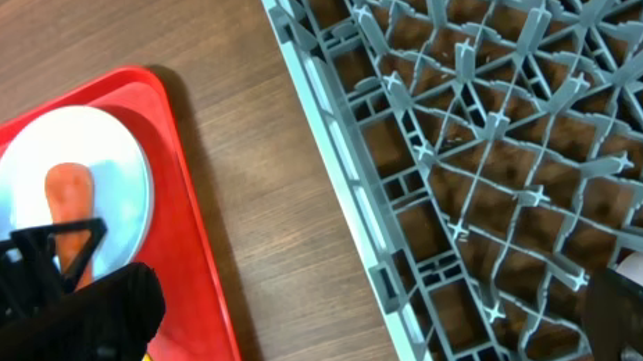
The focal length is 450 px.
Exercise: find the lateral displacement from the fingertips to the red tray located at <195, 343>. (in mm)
Left 154 mm.

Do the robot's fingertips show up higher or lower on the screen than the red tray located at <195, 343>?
Higher.

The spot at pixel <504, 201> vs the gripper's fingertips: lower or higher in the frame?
Higher.

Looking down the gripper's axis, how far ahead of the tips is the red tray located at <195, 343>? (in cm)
20.7 cm.

